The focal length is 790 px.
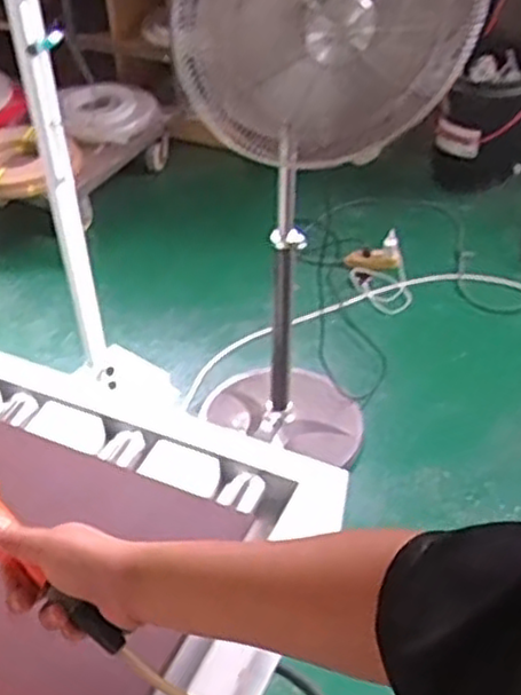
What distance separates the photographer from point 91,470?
0.869 metres

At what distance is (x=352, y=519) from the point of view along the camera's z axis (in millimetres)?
1790

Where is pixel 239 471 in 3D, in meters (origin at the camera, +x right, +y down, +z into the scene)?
(-0.025, 0.148, 0.928)

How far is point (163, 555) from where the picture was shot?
0.538m

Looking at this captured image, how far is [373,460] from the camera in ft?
6.468

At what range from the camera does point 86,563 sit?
0.536m

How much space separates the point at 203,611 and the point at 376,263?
2.177m

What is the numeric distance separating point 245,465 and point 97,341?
119.3 centimetres

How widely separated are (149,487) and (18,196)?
6.436 ft

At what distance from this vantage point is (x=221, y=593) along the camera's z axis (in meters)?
0.515

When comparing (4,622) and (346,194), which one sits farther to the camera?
(346,194)

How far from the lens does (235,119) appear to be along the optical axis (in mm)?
1486

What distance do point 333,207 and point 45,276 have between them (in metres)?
1.011

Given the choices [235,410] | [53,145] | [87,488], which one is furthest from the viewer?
[235,410]

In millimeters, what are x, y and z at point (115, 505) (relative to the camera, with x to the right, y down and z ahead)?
(-161, 175, 848)

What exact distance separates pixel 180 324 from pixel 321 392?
468 mm

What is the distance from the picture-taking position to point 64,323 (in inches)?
93.60

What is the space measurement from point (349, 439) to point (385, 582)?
1568 millimetres

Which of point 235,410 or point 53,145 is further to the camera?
point 235,410

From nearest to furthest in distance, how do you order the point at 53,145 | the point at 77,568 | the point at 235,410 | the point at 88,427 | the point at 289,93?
the point at 77,568 < the point at 88,427 < the point at 289,93 < the point at 53,145 < the point at 235,410

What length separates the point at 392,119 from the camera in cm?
137.2

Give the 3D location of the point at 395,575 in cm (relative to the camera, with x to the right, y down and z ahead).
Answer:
(8.1, 13.6, 46.0)

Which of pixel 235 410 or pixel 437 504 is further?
pixel 235 410
